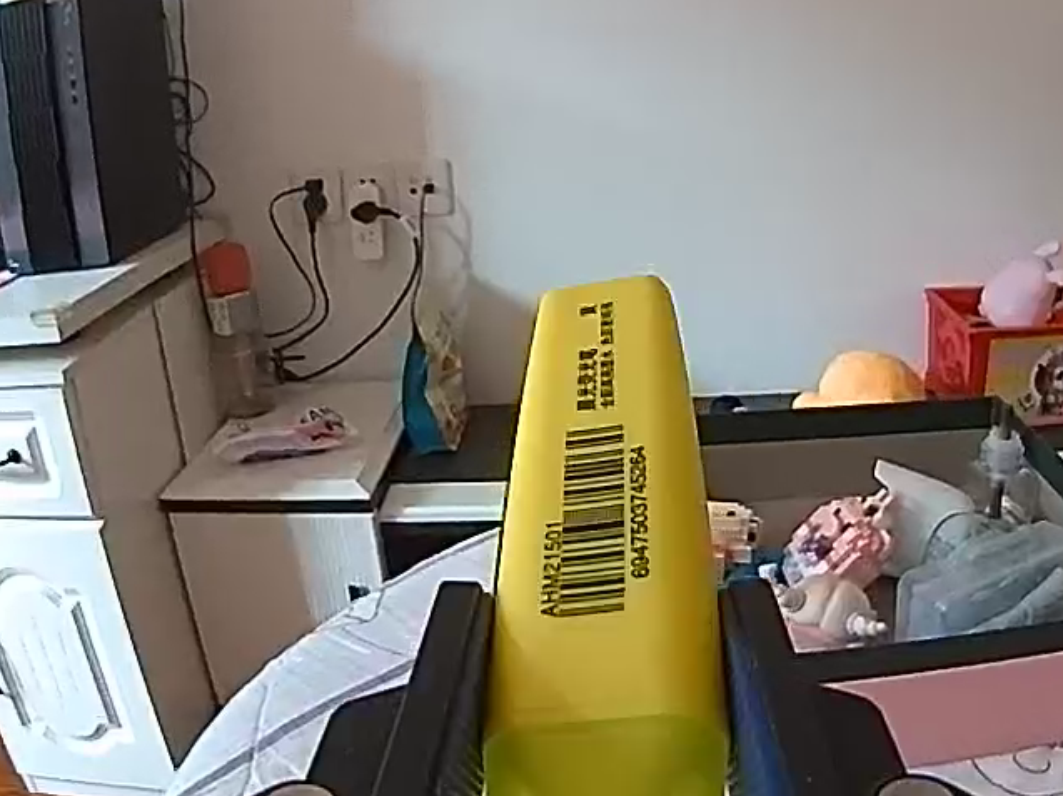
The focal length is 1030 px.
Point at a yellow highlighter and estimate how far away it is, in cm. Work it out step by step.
Location: (603, 519)
Opposite edges: (491, 647), (720, 652)
Span in pixels = sqrt((720 - 491)^2 + (652 - 647)^2) = 229 px
Real span ≈ 2.5 cm
Distance from the camera = focal length * real span / span in pixels = 1030 * 2.5 / 229 = 11.2 cm
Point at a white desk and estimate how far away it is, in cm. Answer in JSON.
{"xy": [19, 386], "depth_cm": 106.1}
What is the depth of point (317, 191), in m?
1.545
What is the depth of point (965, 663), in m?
0.352
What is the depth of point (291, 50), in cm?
148.8
